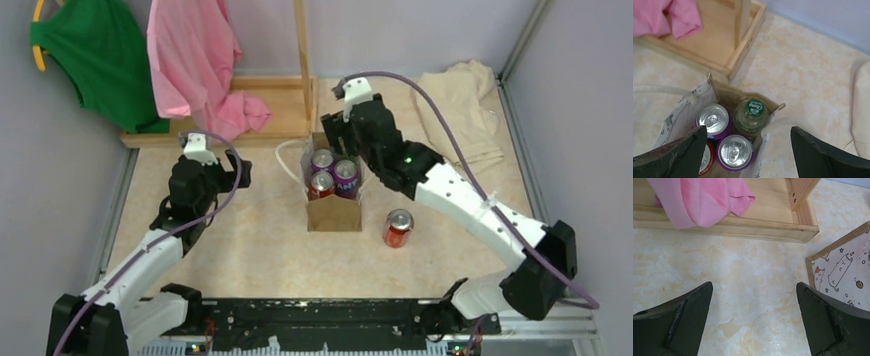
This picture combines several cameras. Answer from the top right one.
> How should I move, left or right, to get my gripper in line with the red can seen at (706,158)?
left
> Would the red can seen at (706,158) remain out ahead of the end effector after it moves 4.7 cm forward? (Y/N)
N.
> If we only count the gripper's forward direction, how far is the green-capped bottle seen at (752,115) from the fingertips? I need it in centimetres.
6
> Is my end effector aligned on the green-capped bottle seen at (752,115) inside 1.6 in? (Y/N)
N.
